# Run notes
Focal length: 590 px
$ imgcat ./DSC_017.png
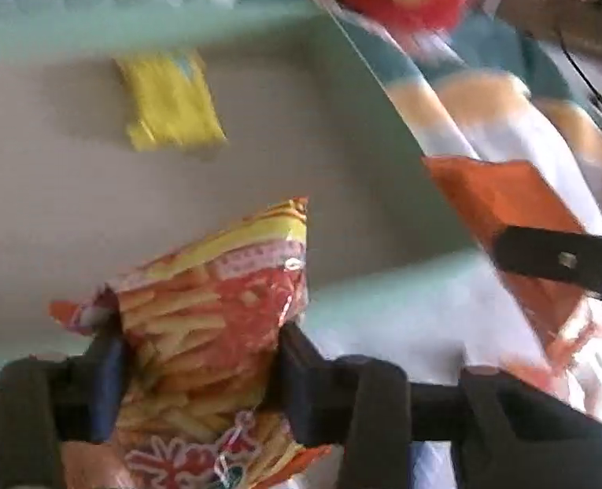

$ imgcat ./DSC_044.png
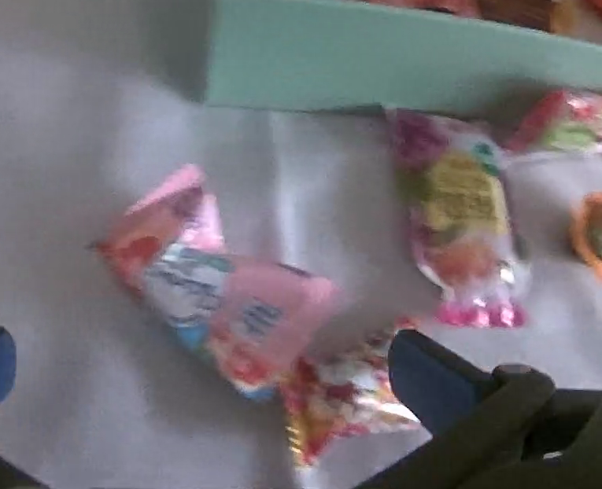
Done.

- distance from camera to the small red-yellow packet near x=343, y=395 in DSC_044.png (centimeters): 17
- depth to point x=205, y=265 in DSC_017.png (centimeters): 13
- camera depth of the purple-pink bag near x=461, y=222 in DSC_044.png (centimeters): 20
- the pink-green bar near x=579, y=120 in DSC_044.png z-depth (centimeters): 21
